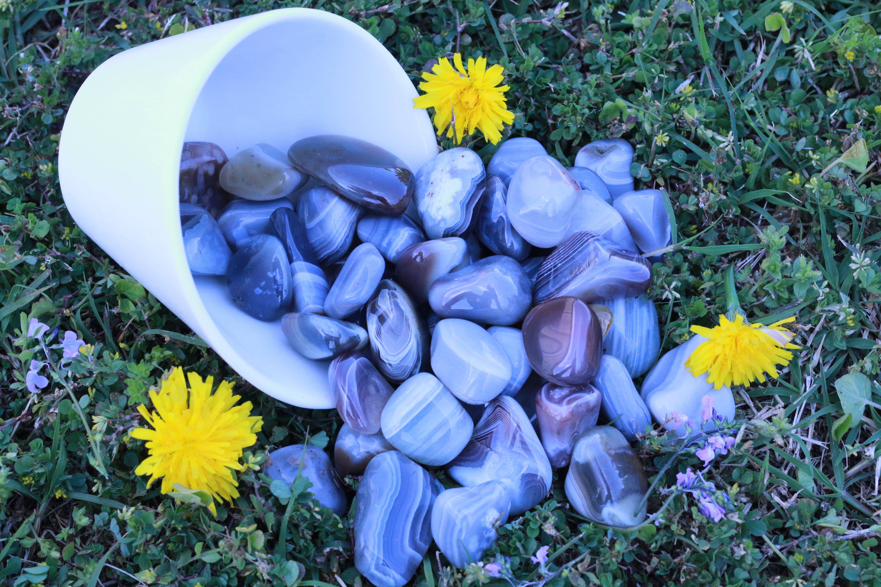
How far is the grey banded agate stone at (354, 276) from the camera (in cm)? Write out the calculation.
Opposite edges: (375, 247), (335, 318)
True span ≈ 2.3 cm
Span in the image = √((375 - 335)² + (318 - 247)²) = 81 px
Focal length ≈ 1170 px
Distance = focal length · true span / span in the image = 1170 · 2.3 / 81 = 33.2 cm
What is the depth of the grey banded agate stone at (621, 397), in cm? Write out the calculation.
Opposite edges: (602, 355), (643, 433)
True span ≈ 2.4 cm
Span in the image = √((643 - 602)² + (433 - 355)²) = 88 px
Distance = focal length · true span / span in the image = 1170 · 2.4 / 88 = 31.9 cm
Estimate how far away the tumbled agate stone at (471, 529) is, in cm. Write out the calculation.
Opposite edges: (463, 487), (463, 567)
True span ≈ 2.1 cm
Span in the image = 567 - 487 = 80 px
Distance = focal length · true span / span in the image = 1170 · 2.1 / 80 = 30.7 cm
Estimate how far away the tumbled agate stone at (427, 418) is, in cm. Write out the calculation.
Opposite edges: (394, 391), (457, 455)
True span ≈ 2.4 cm
Span in the image = √((457 - 394)² + (455 - 391)²) = 90 px
Distance = focal length · true span / span in the image = 1170 · 2.4 / 90 = 31.2 cm
